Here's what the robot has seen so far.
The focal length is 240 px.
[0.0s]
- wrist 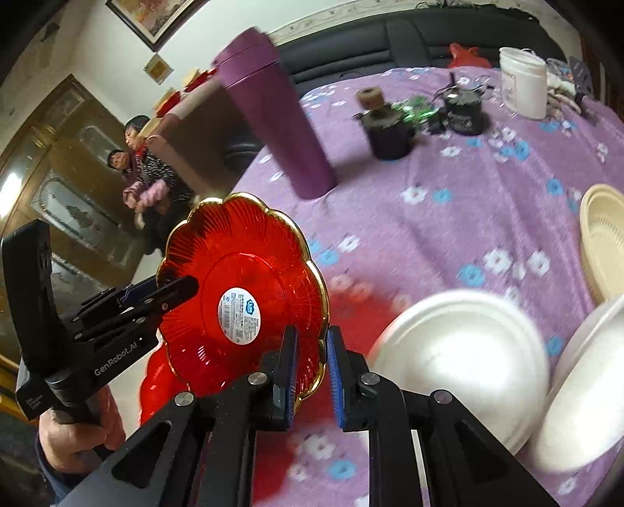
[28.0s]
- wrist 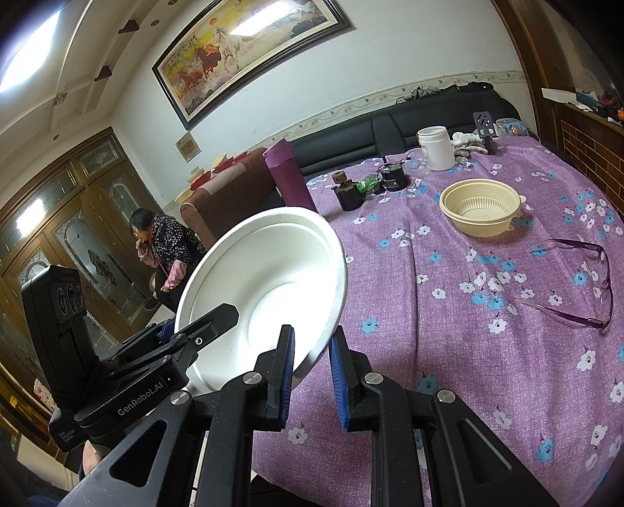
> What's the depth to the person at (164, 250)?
Roughly 1.52 meters from the viewpoint.
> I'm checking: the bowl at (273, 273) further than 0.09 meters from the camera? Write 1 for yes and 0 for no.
1
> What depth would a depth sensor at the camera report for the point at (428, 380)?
It's about 0.20 meters away.
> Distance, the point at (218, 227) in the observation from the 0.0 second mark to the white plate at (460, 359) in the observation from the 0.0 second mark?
My estimate is 0.21 meters.
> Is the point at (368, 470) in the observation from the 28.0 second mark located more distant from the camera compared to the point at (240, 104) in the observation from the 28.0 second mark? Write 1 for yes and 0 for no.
0
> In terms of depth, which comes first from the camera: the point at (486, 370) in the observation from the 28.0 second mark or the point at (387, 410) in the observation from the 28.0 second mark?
The closer one is the point at (387, 410) in the observation from the 28.0 second mark.
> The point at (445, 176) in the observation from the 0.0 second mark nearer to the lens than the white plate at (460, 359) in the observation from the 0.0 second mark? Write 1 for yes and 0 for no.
0
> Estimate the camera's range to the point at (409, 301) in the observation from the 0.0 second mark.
Around 0.20 meters.
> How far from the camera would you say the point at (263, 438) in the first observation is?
0.19 meters or so.
